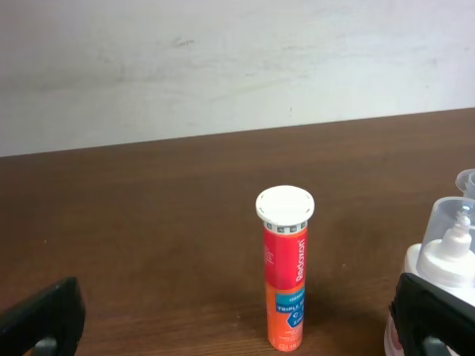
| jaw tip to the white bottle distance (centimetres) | 15.2 |
